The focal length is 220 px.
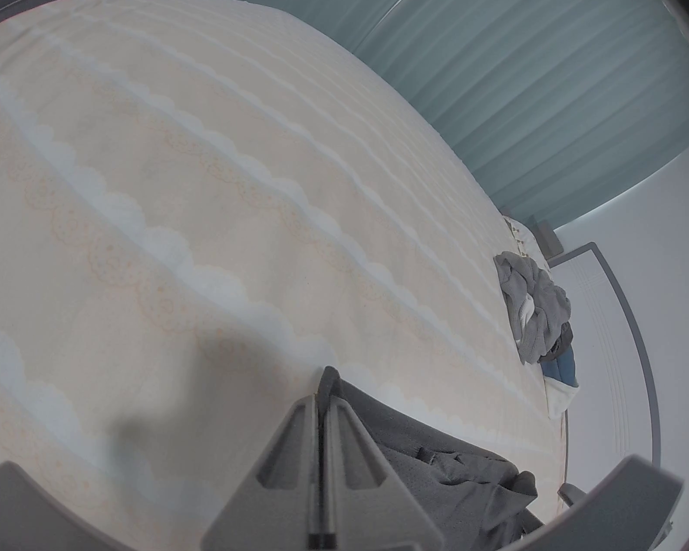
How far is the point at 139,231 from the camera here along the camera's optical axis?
7.1 centimetres

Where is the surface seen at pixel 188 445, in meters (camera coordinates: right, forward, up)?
(-0.053, 0.054, -0.059)

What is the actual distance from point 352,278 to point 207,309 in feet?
0.28

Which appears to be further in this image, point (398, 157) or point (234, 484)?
point (398, 157)

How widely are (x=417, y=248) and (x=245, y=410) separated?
0.19 m

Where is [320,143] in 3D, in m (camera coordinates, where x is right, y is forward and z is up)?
(-0.019, 0.185, 0.119)

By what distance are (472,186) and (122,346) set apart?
0.92m

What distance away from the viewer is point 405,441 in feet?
0.36

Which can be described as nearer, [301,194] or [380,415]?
[380,415]

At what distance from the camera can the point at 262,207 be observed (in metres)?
0.12

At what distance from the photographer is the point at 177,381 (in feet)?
0.20

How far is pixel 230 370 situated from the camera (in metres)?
0.08

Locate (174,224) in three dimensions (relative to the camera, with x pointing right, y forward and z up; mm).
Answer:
(-75, 82, 24)

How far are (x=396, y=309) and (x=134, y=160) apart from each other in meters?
0.18

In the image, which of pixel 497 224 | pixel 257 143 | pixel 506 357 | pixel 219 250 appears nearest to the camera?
pixel 219 250

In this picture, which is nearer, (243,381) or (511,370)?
(243,381)

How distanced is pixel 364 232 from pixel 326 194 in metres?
0.04

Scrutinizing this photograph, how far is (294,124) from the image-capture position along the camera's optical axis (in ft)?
0.57

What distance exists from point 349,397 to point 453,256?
23.2cm

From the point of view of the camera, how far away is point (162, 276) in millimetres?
72

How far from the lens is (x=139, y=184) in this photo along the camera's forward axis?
0.08 metres

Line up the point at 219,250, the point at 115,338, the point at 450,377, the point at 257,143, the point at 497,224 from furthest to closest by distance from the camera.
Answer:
the point at 497,224
the point at 450,377
the point at 257,143
the point at 219,250
the point at 115,338

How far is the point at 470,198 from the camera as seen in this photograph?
573mm
